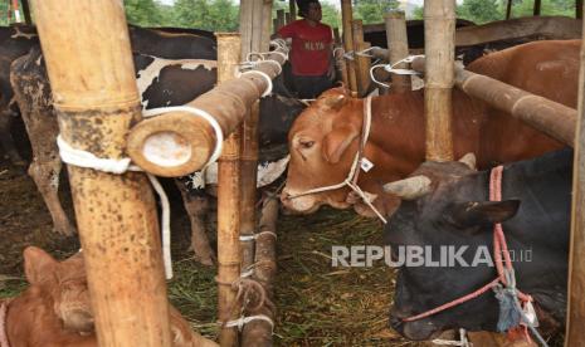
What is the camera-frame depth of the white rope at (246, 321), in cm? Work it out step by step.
Edge pixels: (227, 322), (274, 327)
Real span across the view ≈ 25.6 cm
Apparent span = √((274 - 227)² + (327 - 322)²) = 47 px
Focal length ≈ 550 px
Distance from the camera = focal length × real span / apparent span = 550 × 25.6 / 47 = 299.6 cm
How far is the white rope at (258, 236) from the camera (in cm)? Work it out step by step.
Edge pixels: (239, 236), (277, 235)
Real span across the view ≈ 25.4 cm
Apparent span = √((277 - 239)² + (236 - 235)²) = 38 px
Distance from the camera = focal length × real span / apparent span = 550 × 25.4 / 38 = 367.6 cm
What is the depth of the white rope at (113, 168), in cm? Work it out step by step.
Edge pixels: (57, 136), (172, 267)
Real span across the view ≈ 32.6 cm
Apparent span = √((172 - 57)² + (267 - 136)²) = 174 px
Distance from the camera = focal length × real span / apparent span = 550 × 32.6 / 174 = 103.0 cm
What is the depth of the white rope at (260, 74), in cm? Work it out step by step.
Edge pixels: (246, 71), (270, 95)
Real span across the view ≈ 15.4 cm
Apparent span = √((270 - 246)² + (95 - 71)²) = 34 px
Distance from the camera = focal length × real span / apparent span = 550 × 15.4 / 34 = 249.1 cm
